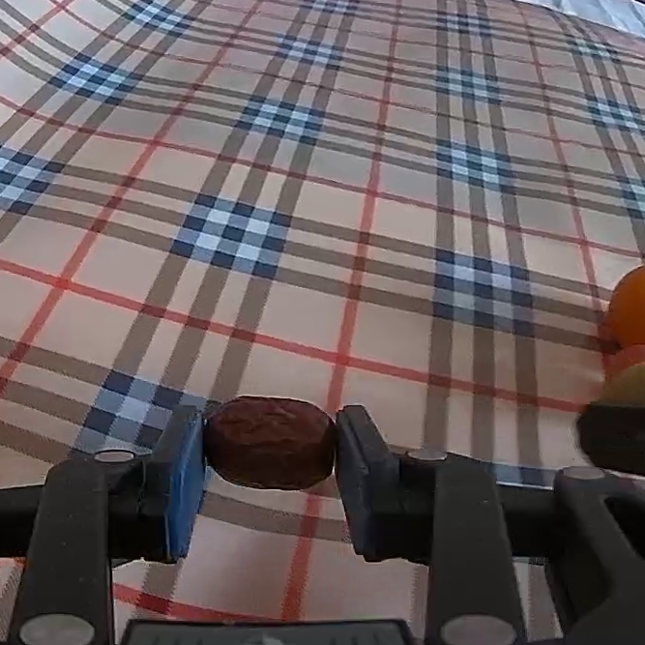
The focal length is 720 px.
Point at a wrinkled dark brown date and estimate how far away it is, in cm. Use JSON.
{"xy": [269, 442], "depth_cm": 13.1}
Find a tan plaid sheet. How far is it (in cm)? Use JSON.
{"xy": [137, 139], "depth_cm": 32.2}
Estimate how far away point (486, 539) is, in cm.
7.6
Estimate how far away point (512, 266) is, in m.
0.286
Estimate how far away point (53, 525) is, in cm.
7.9
